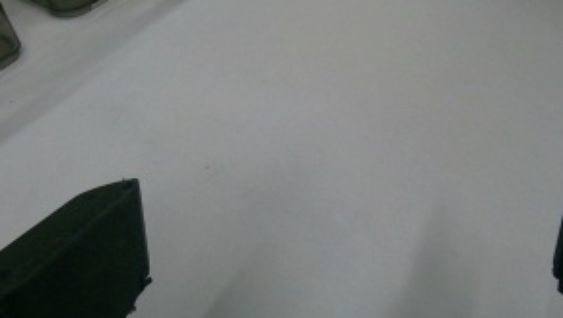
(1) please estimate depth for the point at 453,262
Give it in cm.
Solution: 13.7 cm.
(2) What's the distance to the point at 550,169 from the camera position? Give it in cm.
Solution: 16.6 cm.
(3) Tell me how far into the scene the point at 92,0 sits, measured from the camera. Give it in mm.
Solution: 206 mm.
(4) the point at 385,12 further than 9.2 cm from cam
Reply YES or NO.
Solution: YES.
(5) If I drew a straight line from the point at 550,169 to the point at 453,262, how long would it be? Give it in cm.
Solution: 6.9 cm.
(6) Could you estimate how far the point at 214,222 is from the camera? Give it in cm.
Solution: 14.1 cm.
